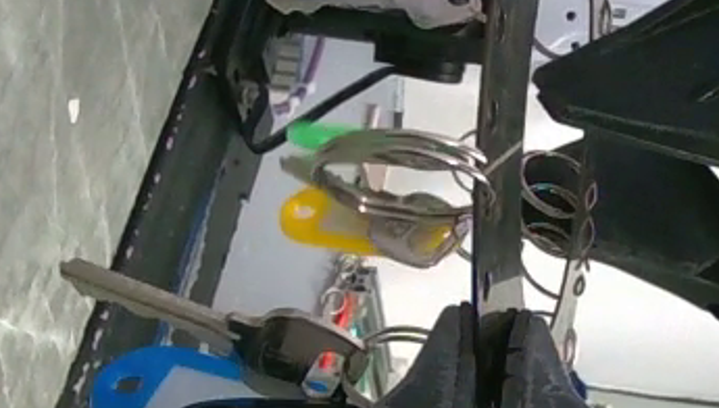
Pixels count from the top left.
If you stretched a string from the surface at x=505, y=373 straight to the surface at x=15, y=157, how long would it be?

27.0 cm

The surface at x=613, y=119 — depth?

19.4 cm

How far from the camera would you say the surface at x=434, y=379 is?

10.8 cm

What is the Euclidean distance between the surface at x=249, y=161 and the surface at x=607, y=105?

40.7 cm

